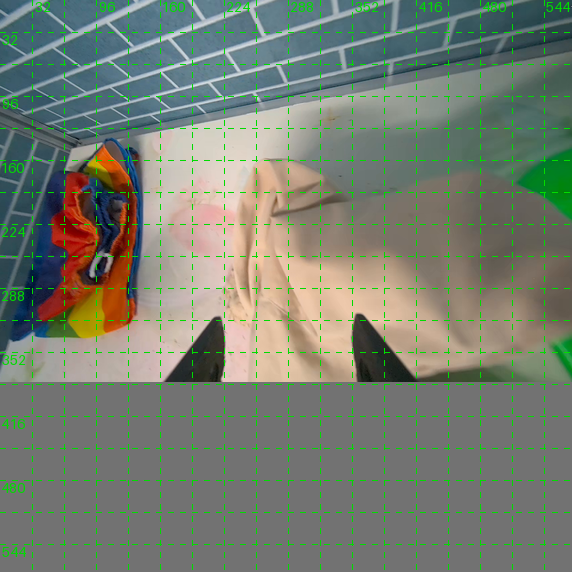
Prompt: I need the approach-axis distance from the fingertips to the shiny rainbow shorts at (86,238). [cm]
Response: 25.2

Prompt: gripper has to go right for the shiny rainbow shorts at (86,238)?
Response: No

